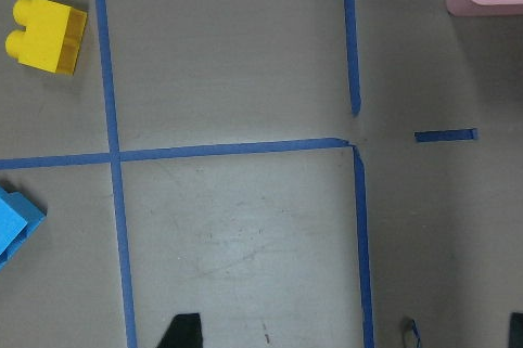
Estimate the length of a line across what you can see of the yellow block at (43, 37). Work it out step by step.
True size ≈ 6.2 cm
Edge pixels: (37, 67), (52, 1)
Size in pixels = √((52 - 37)² + (67 - 1)²) = 68 px
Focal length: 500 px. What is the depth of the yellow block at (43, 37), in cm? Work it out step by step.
Depth = focal length × true size / size in pixels = 500 × 6.2 / 68 = 45.6 cm
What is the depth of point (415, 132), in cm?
48.8
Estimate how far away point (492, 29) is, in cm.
48.0
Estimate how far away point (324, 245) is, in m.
0.499
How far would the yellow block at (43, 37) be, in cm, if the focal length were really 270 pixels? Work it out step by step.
Depth = focal length × true size / size in pixels = 270 × 6.2 / 68 = 24.6 cm
